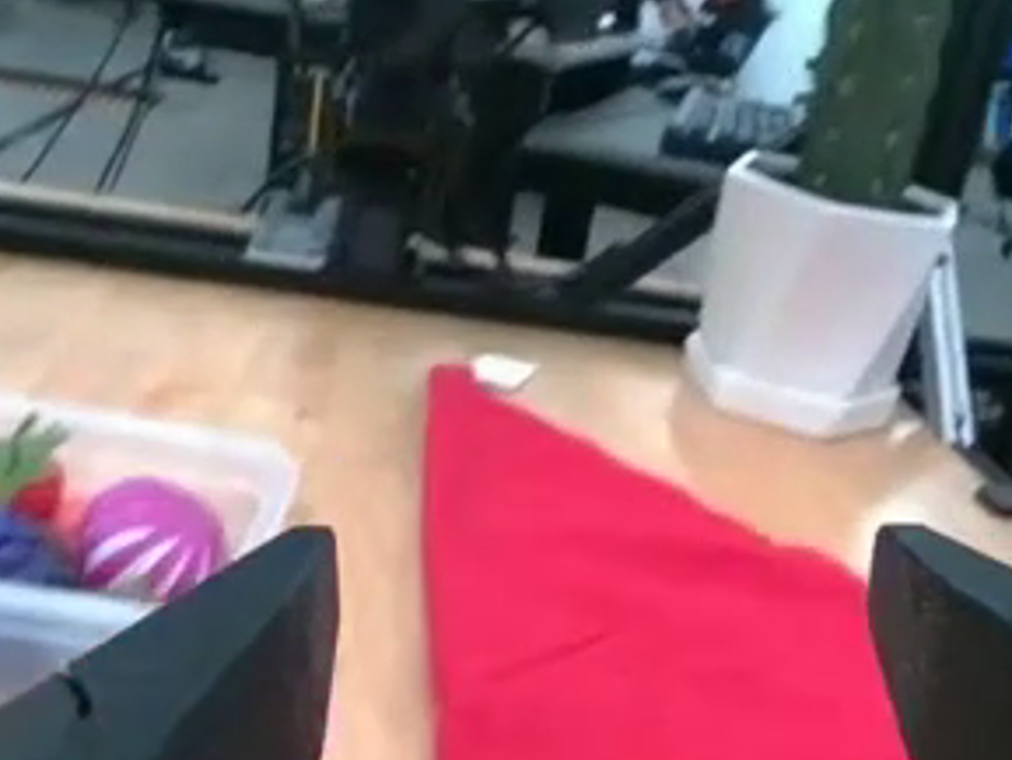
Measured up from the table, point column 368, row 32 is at 181mm.
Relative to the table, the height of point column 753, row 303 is 67mm.
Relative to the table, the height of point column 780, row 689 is 0mm.
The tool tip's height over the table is 179mm.
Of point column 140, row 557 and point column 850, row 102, point column 850, row 102 is higher.
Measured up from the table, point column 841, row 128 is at 167mm.
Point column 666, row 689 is 0mm above the table.
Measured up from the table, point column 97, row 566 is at 36mm.
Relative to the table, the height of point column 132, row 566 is 38mm.
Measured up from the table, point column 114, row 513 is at 46mm.
